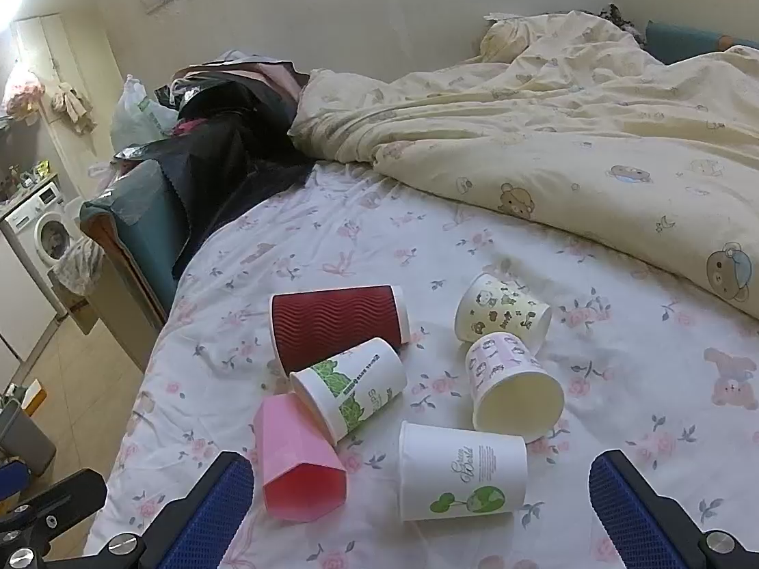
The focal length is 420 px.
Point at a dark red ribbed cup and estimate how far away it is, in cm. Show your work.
Location: (318, 324)
Edge pixels: (271, 336), (404, 305)
Span in pixels = sqrt((404 - 271)^2 + (336 - 305)^2) = 137 px
Real span ≈ 12.8 cm
Depth = focal length * real span / span in pixels = 420 * 12.8 / 137 = 39.2 cm
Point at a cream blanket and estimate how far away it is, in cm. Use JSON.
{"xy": [720, 171], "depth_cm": 41.1}
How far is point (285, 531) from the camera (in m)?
0.29
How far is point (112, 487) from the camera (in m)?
0.33
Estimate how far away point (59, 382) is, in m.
1.45
